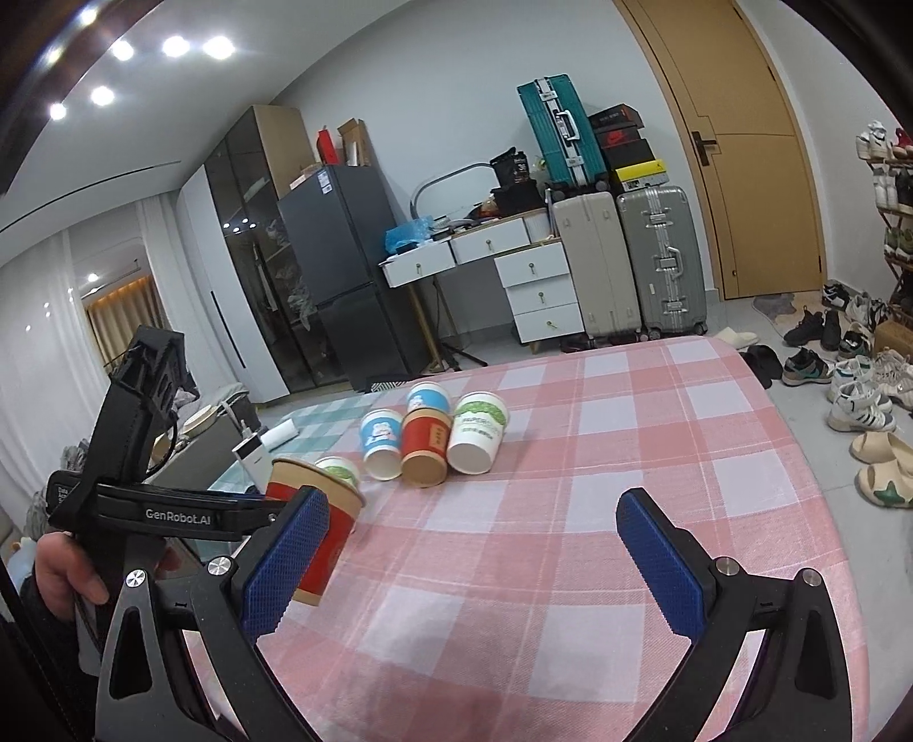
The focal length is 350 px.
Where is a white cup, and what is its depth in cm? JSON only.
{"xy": [480, 418], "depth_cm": 41.7}
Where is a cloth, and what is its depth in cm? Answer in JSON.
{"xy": [489, 607], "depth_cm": 24.9}
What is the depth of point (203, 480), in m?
0.92
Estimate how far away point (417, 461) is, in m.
0.40
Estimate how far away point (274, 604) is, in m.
0.07
